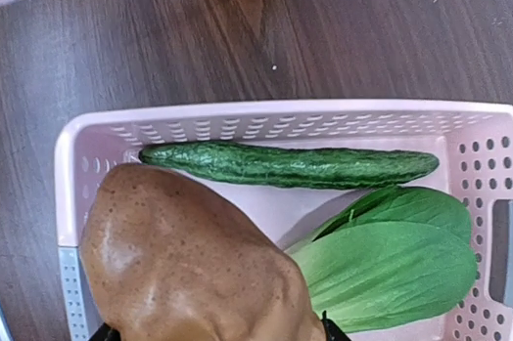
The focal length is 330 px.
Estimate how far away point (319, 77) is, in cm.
24.3
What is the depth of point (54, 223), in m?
0.229
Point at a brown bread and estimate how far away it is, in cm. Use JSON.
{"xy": [195, 282], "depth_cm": 7.6}
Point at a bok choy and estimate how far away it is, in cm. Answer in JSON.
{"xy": [391, 258], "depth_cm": 17.5}
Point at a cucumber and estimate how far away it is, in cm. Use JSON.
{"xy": [292, 165], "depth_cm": 20.7}
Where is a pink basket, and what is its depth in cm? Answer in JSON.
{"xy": [292, 114], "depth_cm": 16.5}
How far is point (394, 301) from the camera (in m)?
0.172
